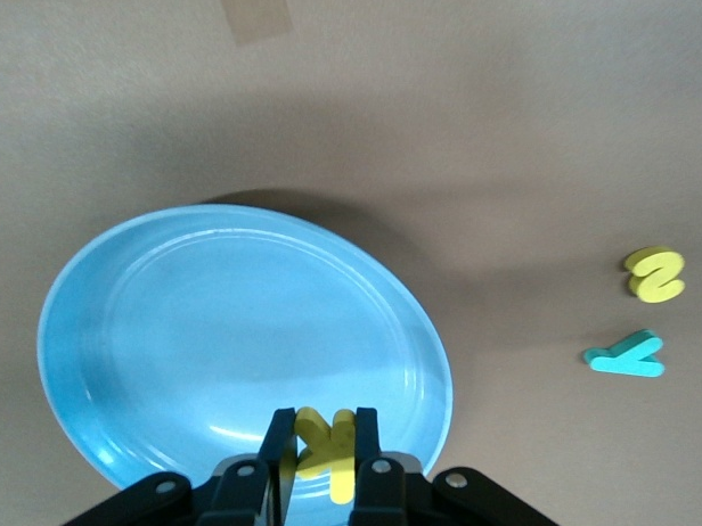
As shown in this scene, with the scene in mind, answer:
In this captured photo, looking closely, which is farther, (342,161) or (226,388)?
(226,388)

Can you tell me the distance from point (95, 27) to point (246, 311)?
5.19 inches

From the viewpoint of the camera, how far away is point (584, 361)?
0.219 m

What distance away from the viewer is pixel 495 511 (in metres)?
0.096

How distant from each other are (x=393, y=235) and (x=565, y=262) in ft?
0.259

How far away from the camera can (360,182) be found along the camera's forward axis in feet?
0.623

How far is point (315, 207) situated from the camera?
0.196 metres

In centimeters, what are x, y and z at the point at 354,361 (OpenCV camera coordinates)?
(0.2, 4.9, 22.0)

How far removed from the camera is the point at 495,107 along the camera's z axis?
0.573ft

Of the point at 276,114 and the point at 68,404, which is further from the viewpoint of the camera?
the point at 68,404

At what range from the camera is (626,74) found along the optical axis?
16.7cm

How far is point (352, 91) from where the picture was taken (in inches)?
6.91

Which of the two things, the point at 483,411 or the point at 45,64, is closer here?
the point at 45,64

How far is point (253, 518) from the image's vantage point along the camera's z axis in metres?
0.091

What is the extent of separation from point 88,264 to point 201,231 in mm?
50

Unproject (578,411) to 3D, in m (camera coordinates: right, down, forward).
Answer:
(0.121, 0.079, 0.231)

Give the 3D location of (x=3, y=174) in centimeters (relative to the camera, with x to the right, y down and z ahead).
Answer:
(-15.7, -4.0, 19.9)

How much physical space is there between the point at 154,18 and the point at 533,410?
0.252 metres

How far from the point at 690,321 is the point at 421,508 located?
0.178 metres

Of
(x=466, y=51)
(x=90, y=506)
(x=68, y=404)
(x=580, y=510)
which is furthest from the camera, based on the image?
(x=90, y=506)

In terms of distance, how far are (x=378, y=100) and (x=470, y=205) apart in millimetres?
59

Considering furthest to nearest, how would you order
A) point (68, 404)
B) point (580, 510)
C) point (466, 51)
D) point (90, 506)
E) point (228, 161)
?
point (90, 506), point (580, 510), point (68, 404), point (228, 161), point (466, 51)

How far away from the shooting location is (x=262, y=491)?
10.8cm
